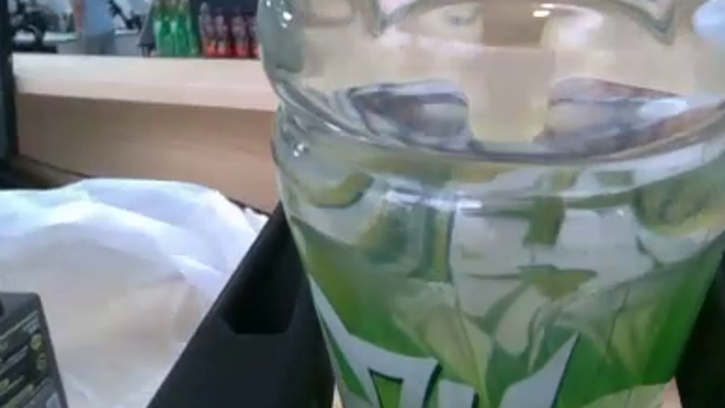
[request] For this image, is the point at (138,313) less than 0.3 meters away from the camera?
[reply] no
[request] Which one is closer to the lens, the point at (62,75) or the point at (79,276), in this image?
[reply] the point at (79,276)
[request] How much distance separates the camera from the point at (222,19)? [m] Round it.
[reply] ~2.40 meters
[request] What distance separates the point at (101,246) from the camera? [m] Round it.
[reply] ~0.45 meters
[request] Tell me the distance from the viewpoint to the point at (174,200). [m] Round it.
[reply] ~0.47 meters
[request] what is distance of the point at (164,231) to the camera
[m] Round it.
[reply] ~0.46 meters
